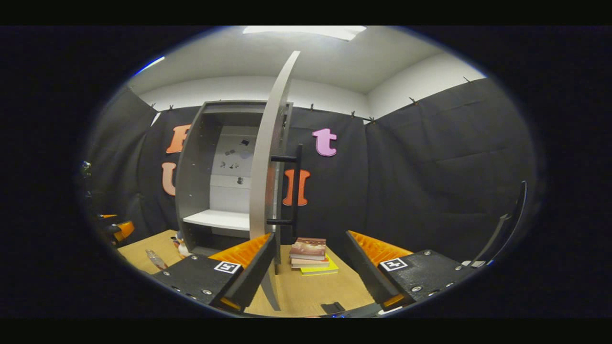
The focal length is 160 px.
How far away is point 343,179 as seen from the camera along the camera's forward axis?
1181 millimetres

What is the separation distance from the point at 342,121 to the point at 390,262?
4.587 feet

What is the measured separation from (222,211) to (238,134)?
0.492 m

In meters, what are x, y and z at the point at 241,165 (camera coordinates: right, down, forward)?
(-0.353, -0.067, 0.768)

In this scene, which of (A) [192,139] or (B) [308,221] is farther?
(B) [308,221]

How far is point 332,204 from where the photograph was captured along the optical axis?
113.7 cm

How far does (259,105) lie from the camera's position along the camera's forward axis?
0.562 meters

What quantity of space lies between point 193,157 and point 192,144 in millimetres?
64

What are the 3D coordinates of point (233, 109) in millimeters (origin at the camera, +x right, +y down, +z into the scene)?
(-312, -322, 535)

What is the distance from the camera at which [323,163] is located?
117.5cm

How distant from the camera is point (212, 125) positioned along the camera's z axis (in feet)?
2.002

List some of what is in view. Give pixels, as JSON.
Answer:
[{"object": "door", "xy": [267, 157]}, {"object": "bottle", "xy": [155, 259]}]

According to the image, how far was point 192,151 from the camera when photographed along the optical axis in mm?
483

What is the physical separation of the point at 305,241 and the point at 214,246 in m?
0.480

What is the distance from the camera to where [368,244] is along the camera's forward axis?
4.10 inches

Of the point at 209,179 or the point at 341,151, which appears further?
the point at 341,151

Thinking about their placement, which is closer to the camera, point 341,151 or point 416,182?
point 416,182
